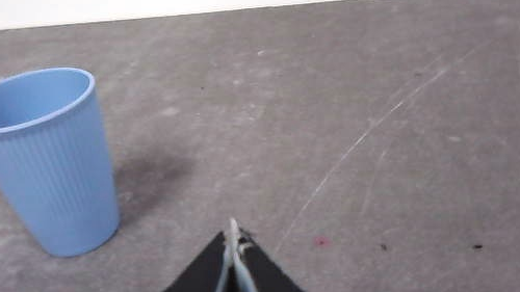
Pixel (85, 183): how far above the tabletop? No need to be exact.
It's 5 cm up.

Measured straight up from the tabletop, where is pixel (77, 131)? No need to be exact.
It's 9 cm up.

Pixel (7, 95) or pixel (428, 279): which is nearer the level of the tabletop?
Pixel (428, 279) is lower.

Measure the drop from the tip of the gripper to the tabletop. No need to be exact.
The tips are 12 cm up.

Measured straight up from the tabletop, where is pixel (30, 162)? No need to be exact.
Its height is 8 cm.

